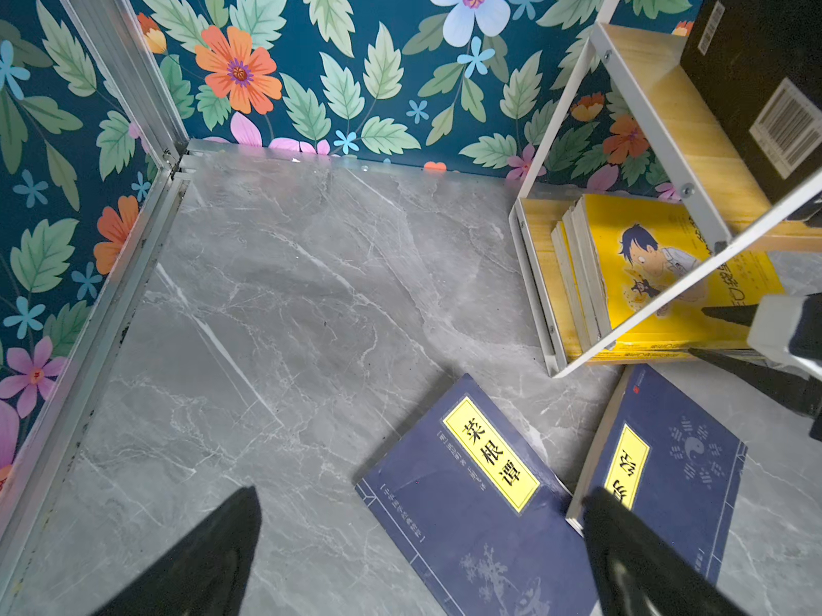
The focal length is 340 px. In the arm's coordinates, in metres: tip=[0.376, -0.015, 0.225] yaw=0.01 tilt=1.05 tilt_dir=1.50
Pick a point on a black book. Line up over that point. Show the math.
Black book: at (784, 64)
Going straight down, the gripper lands at: (381, 538)
Error right in the image ≈ 0.181 m
Error up in the image ≈ 0.185 m
Image right, in the arm's axes = (cos(yaw), sin(yaw)) = (cos(0.01), sin(0.01)) = (1.000, 0.010)
Image up, in the arm's axes = (-sin(yaw), cos(yaw)) = (-0.010, 1.000)
Move = error right * image right + error up * image up = 0.181 * (1.000, 0.010) + 0.185 * (-0.010, 1.000) = (0.179, 0.187) m
Target = tip + move = (0.376, -0.015) + (0.179, 0.187) = (0.555, 0.172) m
Distance to move = sqrt(0.179^2 + 0.187^2) = 0.259 m
Lined up to begin with (within 0.02 m)? 0.259 >= 0.02, so no
